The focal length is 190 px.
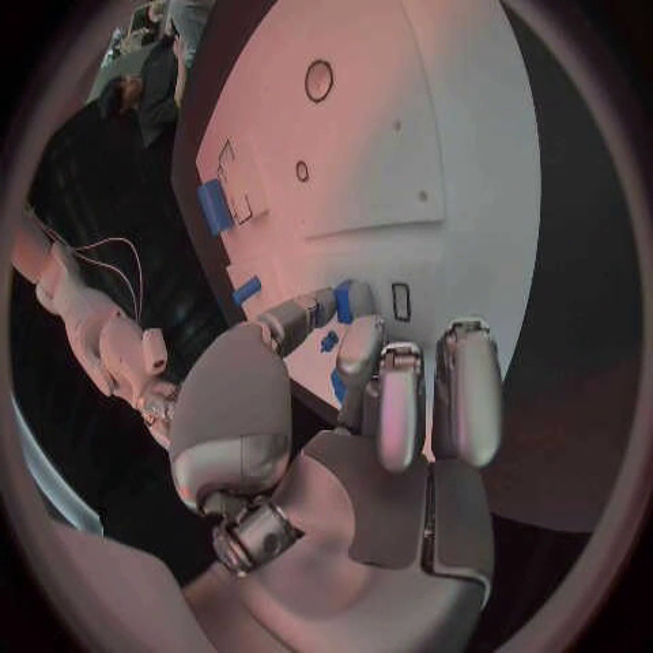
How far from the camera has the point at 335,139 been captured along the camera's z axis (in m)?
0.089

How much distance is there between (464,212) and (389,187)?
0.041 meters

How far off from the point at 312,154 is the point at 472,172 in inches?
3.83

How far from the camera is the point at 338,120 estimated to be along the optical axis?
82mm

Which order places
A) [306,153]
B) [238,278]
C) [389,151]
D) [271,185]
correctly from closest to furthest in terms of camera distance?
[389,151], [306,153], [271,185], [238,278]

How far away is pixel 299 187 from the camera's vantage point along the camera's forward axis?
125 mm

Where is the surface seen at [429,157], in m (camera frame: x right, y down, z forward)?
(0.048, -0.066, 0.067)

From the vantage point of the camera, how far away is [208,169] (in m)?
0.204

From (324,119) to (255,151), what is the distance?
0.089 m

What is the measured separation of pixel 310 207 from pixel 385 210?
0.060m

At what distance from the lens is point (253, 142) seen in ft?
0.430

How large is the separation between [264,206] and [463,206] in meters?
0.166

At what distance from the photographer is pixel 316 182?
0.114 m

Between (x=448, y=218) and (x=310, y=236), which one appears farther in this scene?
(x=310, y=236)

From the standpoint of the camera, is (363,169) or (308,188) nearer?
(363,169)

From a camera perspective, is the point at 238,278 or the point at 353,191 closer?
the point at 353,191

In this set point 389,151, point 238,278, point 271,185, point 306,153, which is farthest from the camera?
point 238,278

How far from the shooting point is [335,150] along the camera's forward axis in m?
0.093

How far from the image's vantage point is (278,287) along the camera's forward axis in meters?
0.222

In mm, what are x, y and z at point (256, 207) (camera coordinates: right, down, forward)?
(-70, -93, 158)

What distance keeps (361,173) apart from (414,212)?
3.5cm

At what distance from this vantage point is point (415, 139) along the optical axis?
0.217 ft

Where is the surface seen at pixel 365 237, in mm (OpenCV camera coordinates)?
(24, -48, 117)
